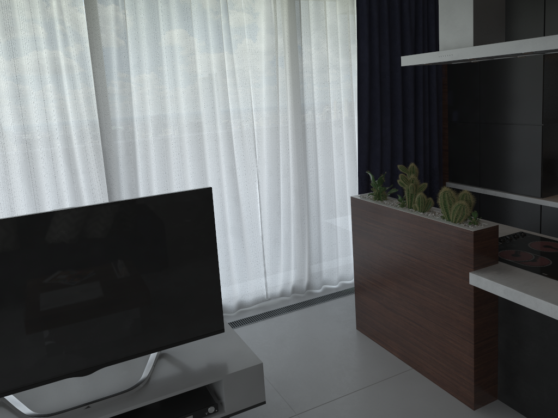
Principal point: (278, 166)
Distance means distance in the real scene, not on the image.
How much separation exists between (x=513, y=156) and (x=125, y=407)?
331cm

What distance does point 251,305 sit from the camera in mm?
3832

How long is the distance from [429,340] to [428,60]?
5.25ft

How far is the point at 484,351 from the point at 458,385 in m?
0.25

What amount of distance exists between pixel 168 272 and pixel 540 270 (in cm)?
176

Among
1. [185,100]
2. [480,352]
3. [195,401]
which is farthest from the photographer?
[185,100]

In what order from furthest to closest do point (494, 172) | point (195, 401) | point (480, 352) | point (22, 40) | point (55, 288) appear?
point (494, 172) > point (22, 40) > point (480, 352) > point (195, 401) > point (55, 288)

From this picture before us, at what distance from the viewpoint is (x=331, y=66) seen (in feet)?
13.0

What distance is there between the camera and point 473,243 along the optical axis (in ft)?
7.72

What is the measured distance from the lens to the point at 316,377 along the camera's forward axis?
113 inches

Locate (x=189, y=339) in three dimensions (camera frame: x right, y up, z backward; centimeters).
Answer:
(-41, -79, -220)

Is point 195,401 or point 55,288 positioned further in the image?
point 195,401

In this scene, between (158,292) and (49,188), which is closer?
(158,292)

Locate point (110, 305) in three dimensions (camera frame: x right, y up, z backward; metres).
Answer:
(-0.71, -0.59, -2.03)

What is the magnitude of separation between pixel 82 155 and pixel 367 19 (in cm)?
242

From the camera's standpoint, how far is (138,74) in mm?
3249

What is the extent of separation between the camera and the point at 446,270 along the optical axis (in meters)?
2.54

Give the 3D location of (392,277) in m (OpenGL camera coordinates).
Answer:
(0.70, -0.69, -2.96)

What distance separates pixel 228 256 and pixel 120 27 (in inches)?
70.9

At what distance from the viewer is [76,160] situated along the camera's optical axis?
318 centimetres

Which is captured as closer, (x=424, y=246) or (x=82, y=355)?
(x=82, y=355)

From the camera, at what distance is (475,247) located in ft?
7.74

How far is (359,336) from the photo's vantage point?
3300 millimetres
